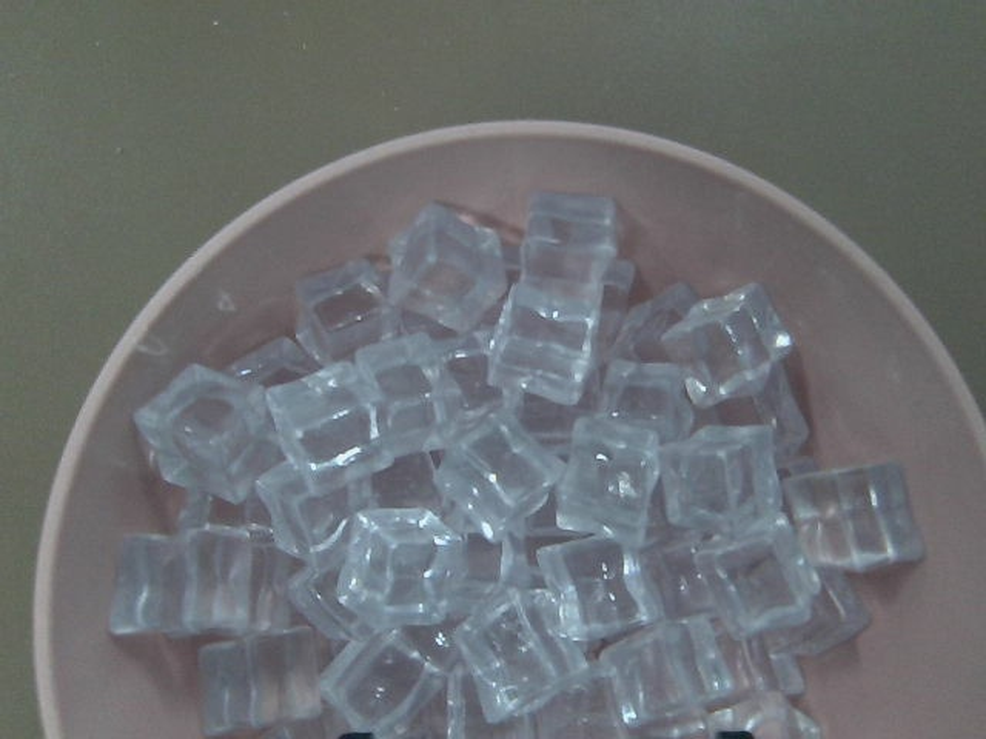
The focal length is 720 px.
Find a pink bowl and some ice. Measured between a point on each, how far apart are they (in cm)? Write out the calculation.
Pink bowl: pixel (885, 393), depth: about 17.6 cm
Ice: pixel (854, 522), depth: about 17.8 cm
Difference across the image: about 3.3 cm
Depth difference = 17.8 - 17.6 = 0.2 cm
Total distance = sqrt(difference across the image^2 + depth difference^2) = sqrt(3.3^2 + 0.2^2) = 3.3 cm
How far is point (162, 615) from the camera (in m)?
0.165
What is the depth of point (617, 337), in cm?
19.6
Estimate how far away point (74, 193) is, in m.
0.254
